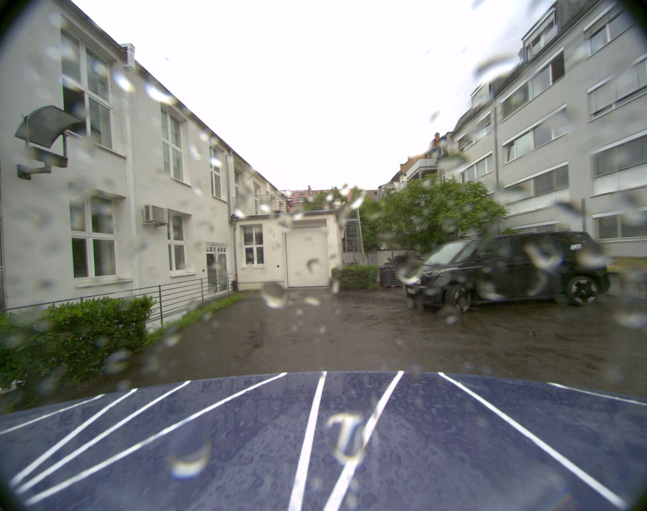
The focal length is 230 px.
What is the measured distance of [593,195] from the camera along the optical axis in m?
11.2

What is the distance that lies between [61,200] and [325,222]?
9478 mm

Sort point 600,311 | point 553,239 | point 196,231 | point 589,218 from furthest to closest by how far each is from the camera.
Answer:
point 553,239
point 589,218
point 196,231
point 600,311

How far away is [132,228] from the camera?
266 inches

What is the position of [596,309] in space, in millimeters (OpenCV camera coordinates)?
(6843, 1280, 5722)

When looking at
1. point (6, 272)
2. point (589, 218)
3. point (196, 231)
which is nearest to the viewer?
point (6, 272)

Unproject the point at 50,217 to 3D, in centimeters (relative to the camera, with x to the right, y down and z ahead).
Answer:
(-593, -88, 492)

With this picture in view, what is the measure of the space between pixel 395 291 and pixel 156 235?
9.28m

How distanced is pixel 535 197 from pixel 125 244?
2074 cm

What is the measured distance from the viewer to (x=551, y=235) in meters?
14.2

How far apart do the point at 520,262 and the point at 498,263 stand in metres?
0.87

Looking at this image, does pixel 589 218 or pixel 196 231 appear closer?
pixel 196 231

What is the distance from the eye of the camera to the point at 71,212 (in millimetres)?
5838

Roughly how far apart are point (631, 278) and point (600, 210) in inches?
304

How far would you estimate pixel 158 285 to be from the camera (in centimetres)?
758

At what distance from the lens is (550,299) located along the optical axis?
539 centimetres

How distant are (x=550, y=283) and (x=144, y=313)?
8.59m

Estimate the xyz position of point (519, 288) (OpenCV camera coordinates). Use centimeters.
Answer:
(463, 72, 540)

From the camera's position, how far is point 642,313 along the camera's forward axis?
17.2 feet

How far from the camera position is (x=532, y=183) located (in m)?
14.4

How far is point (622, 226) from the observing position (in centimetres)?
1196

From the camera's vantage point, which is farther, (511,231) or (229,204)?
(511,231)

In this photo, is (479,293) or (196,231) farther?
(196,231)
